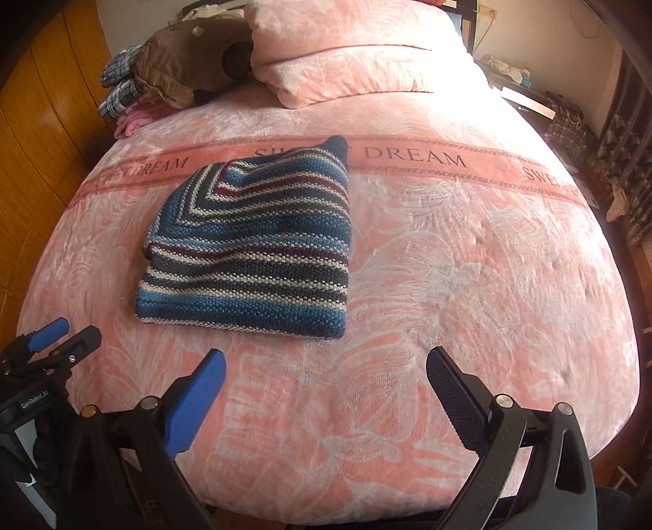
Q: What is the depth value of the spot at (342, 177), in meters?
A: 0.316
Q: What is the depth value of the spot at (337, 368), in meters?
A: 0.257
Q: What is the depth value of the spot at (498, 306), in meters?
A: 0.268
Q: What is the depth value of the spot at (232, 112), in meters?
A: 0.572
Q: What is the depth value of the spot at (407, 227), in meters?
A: 0.339
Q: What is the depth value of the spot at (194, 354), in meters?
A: 0.271
